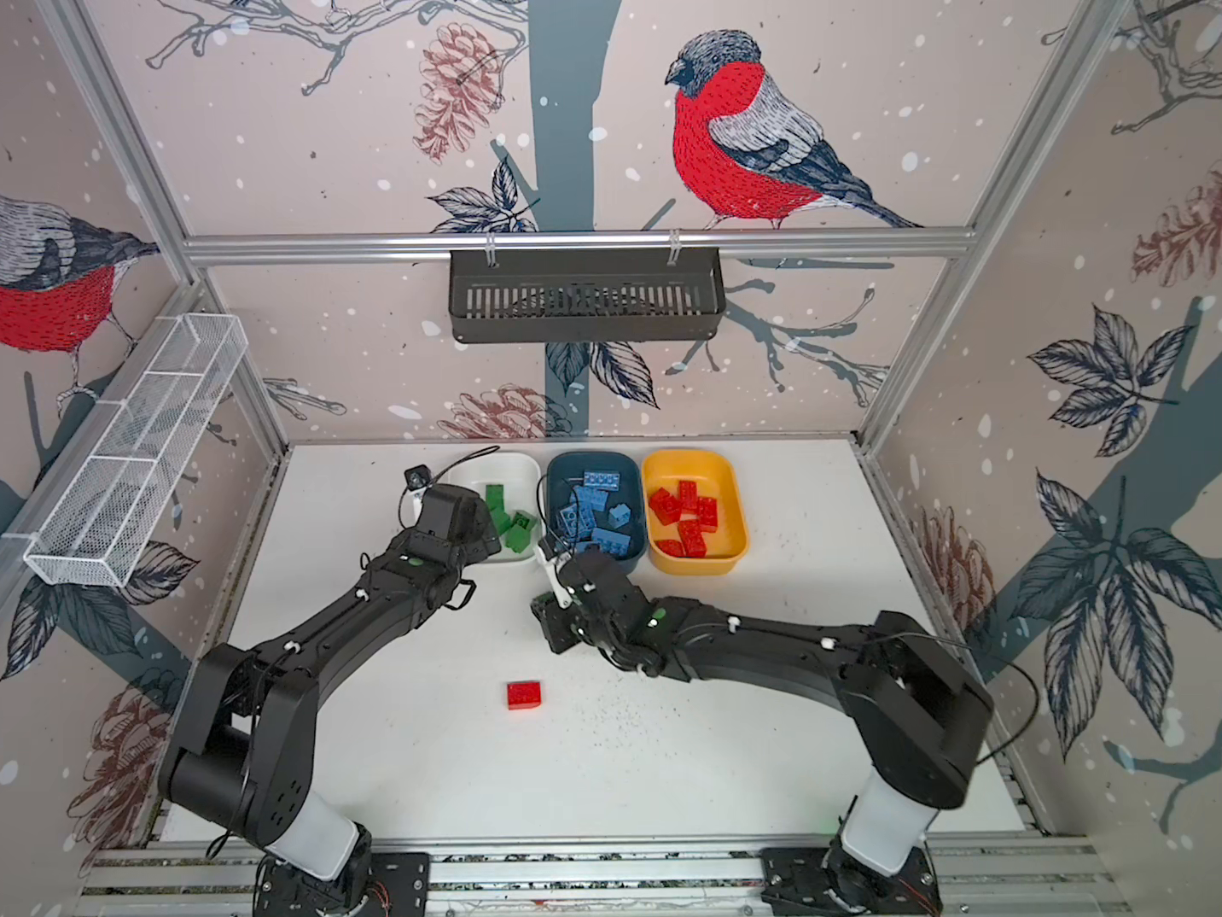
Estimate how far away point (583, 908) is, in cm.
73.4
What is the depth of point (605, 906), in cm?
73.5
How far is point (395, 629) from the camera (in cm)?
60.7
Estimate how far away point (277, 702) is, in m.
0.445
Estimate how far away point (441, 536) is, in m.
0.698
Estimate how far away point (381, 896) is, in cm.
73.4
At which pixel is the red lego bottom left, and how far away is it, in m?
(522, 695), 0.893 m
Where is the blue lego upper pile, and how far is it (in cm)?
(611, 481), 115.0 cm
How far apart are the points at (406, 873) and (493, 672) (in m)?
0.273
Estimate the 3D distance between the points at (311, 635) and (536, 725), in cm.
45.7
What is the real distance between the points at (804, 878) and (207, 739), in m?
0.690
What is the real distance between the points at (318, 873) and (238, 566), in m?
0.645
